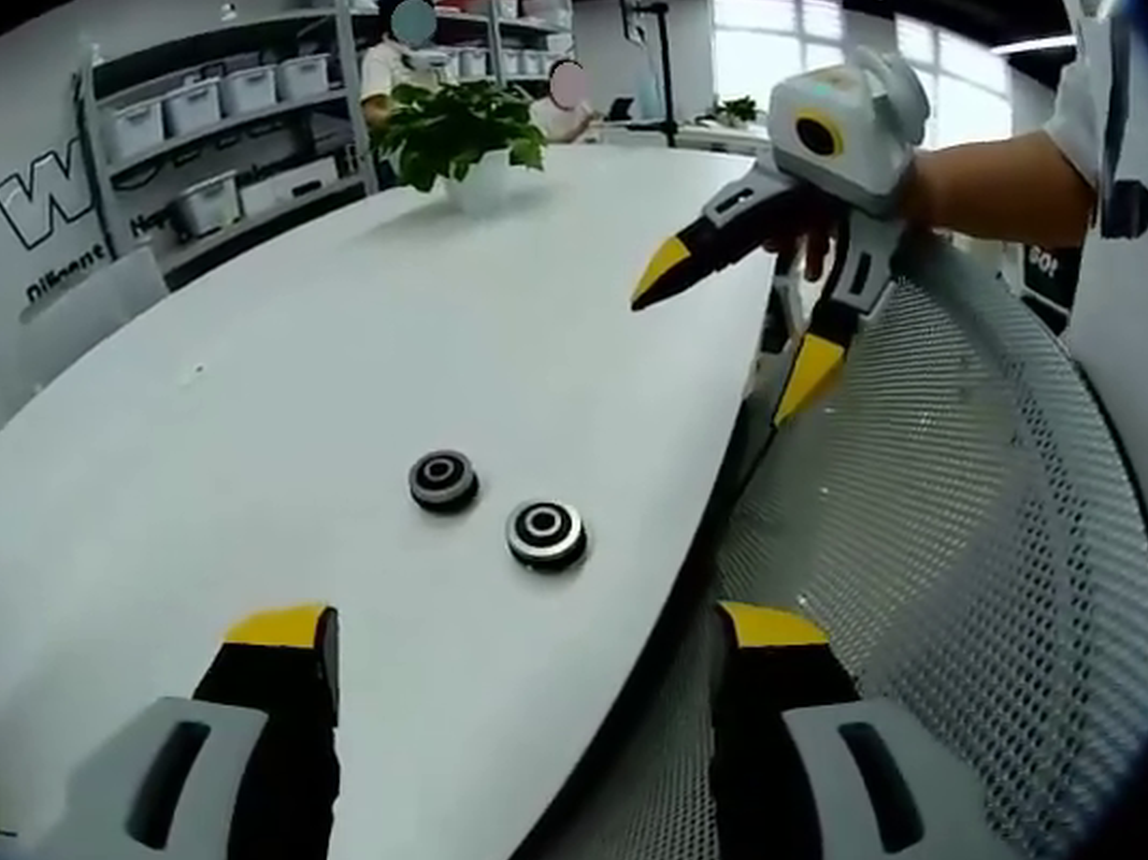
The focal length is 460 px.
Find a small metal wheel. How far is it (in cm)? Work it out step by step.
Pixel: (547, 536)
Edge pixels: (508, 537), (585, 537)
Size in the image = 585 - 508 = 77 px
Actual size: about 4.2 cm
Distance from the camera = focal length * actual size / size in the image = 460 * 4.2 / 77 = 25.1 cm
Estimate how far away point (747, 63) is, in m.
3.51
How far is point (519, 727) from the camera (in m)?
0.17
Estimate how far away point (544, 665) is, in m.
0.20
